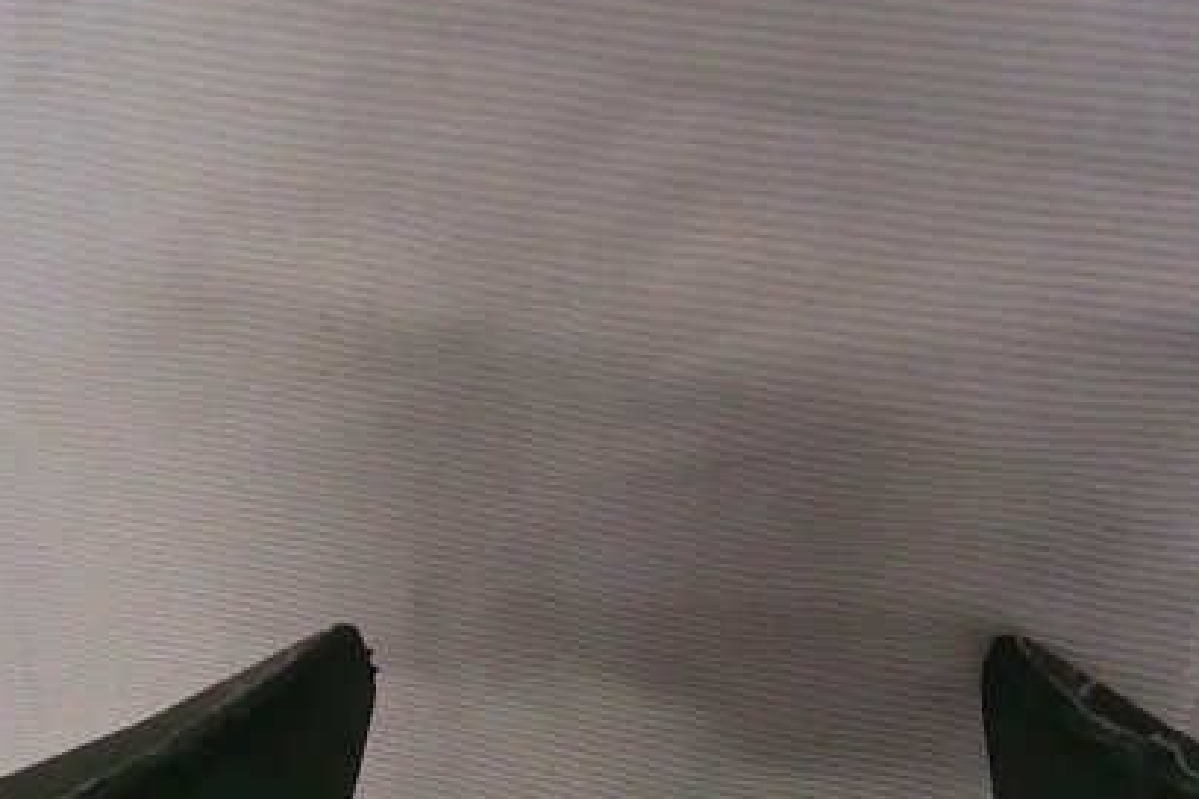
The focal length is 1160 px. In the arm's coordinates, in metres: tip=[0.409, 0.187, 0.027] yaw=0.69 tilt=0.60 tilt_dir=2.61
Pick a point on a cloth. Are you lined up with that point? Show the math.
Cloth: pixel (692, 271)
Where the gripper would land if lowered vertically: (694, 631)
Offset right in the image ~ 0.000 m
Offset up in the image ~ 0.049 m
Image right, in the arm's axes = (cos(yaw), sin(yaw)) = (cos(0.69), sin(0.69)) = (0.771, 0.637)
Image up, in the arm's axes = (-sin(yaw), cos(yaw)) = (-0.637, 0.771)
Move = offset right * image right + offset up * image up = 0.000 * (0.771, 0.637) + 0.049 * (-0.637, 0.771) = (-0.031, 0.038) m
Goal = tip + move = (0.409, 0.187) + (-0.031, 0.038) = (0.378, 0.225) m
Length of the move = sqrt((-0.031)**2 + 0.038**2) = 0.049 m
Lined up (within 0.02 m)? 0.049 >= 0.02, so no
